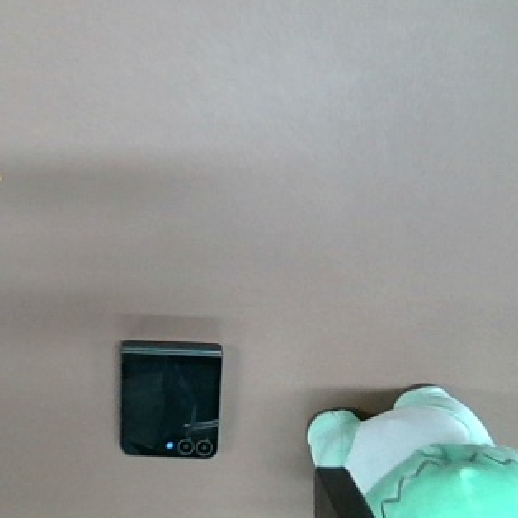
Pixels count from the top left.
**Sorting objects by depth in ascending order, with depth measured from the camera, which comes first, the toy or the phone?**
the toy

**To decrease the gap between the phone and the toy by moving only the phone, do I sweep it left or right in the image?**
right

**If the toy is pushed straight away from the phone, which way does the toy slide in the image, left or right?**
right

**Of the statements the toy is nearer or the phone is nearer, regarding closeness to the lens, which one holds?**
the toy is nearer

